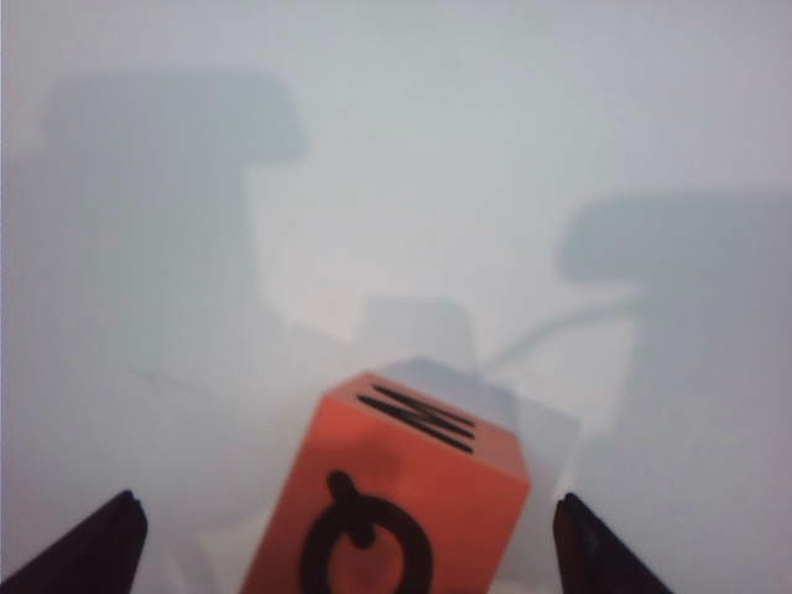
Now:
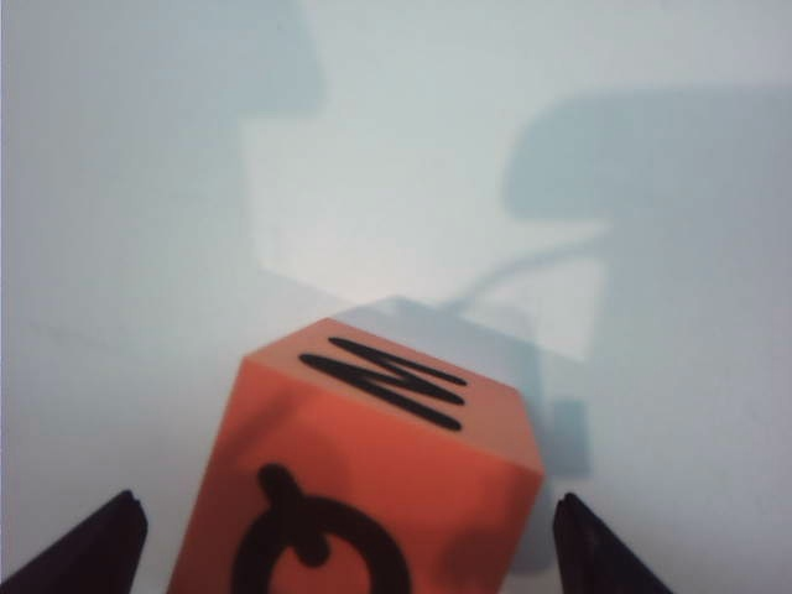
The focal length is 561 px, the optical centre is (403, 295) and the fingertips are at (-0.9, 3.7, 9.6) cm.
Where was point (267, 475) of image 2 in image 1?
[333, 478]
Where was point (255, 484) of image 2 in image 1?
[324, 486]
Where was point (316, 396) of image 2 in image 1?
[372, 423]
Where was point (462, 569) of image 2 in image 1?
[470, 553]
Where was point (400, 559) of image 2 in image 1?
[427, 544]
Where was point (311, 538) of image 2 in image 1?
[362, 526]
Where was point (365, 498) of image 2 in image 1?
[403, 498]
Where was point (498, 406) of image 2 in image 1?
[498, 441]
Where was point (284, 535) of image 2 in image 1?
[342, 523]
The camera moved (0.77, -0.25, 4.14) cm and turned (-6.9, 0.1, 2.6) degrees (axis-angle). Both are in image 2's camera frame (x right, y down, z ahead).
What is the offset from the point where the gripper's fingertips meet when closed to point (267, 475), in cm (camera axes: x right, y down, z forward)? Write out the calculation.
Match in image 1: (333, 478)
Lens distortion: small
With the camera's turn undone = (333, 478) rotated by (6.9, -0.1, -2.6) degrees = (341, 409)
Parallax in x = 341 − 267 = 74 px
Pixels from centre = 341 − 403 = -62 px
Depth = (focal length × move right − pixels from centre × move ahead) / parallax = (561 × 0.77 − (-62) × 4.14) / 74 = (431.97 − (-256.68)) / 74 = 688.65 / 74 = 9.3 cm
Right of the camera = (x − centre x) × depth / focal length = (267 − 403) × 9.3 / 561 = -2.3 cm
Down from the camera = (y − centre y) × depth / focal length = (475 − 295) × 9.3 / 561 = 3.0 cm
From the fingertips = (right, down, depth) − fingertips = (-2.3, 3.0, 9.3) − (-0.9, 3.7, 9.6) = (-1.4, -0.7, -0.3) cm
Between the fingers? yes
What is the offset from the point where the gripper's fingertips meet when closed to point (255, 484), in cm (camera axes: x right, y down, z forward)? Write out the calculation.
Match in image 1: (324, 486)
Lens distortion: small
With the camera's turn undone = (324, 486) rotated by (6.9, -0.1, -2.6) degrees = (333, 417)
Parallax in x = 333 − 255 = 78 px
Pixels from centre = 333 − 403 = -70 px
Depth = (focal length × move right − pixels from centre × move ahead) / parallax = (561 × 0.77 − (-70) × 4.14) / 78 = (431.97 − (-289.8)) / 78 = 721.77 / 78 = 9.3 cm
Right of the camera = (x − centre x) × depth / focal length = (255 − 403) × 9.3 / 561 = -2.5 cm
Down from the camera = (y − centre y) × depth / focal length = (484 − 295) × 9.3 / 561 = 3.1 cm
From the fingertips = (right, down, depth) − fingertips = (-2.5, 3.1, 9.3) − (-0.9, 3.7, 9.6) = (-1.6, -0.6, -0.3) cm
Between the fingers? yes
